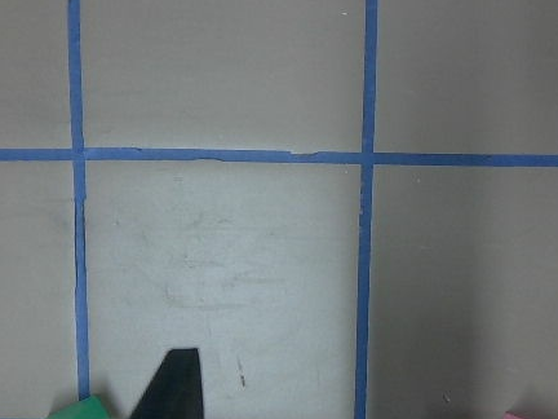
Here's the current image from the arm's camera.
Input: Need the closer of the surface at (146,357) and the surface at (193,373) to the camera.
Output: the surface at (193,373)
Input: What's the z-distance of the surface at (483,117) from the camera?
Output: approximately 483 millimeters
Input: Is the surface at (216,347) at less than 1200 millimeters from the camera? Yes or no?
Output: yes
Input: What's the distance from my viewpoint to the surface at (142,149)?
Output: approximately 514 millimeters
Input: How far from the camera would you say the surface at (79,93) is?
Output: approximately 514 millimeters
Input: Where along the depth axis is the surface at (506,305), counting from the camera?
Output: approximately 498 millimeters
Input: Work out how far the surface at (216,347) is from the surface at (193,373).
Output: approximately 399 millimeters
